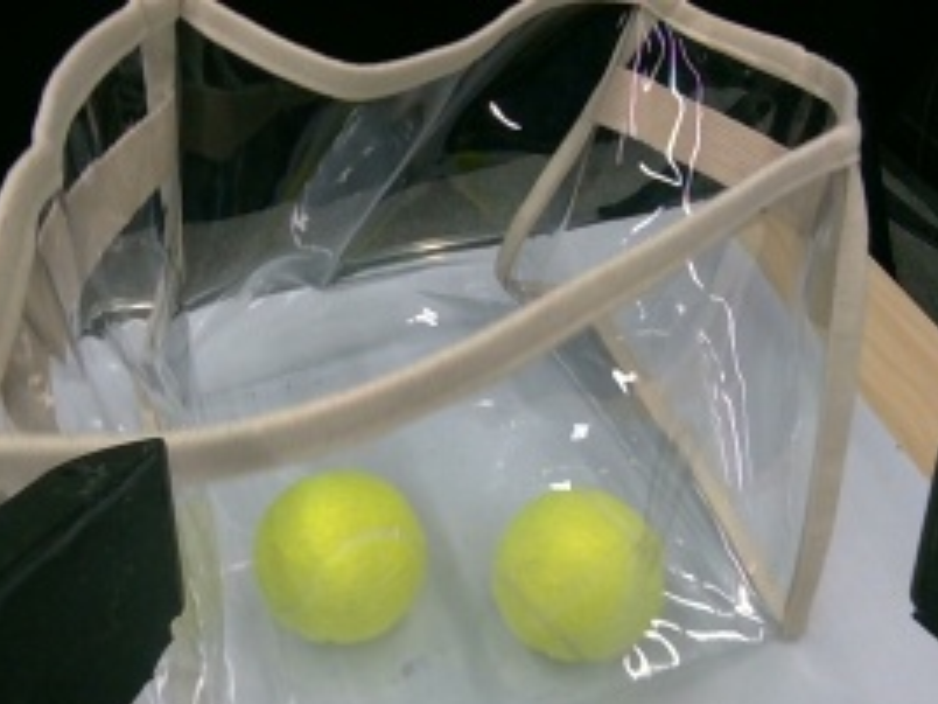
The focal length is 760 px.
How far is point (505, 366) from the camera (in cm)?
13.8
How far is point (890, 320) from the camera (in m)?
0.47
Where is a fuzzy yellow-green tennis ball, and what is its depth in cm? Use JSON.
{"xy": [341, 537], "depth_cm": 28.5}
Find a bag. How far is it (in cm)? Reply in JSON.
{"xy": [463, 271], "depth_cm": 42.5}
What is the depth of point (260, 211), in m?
0.31
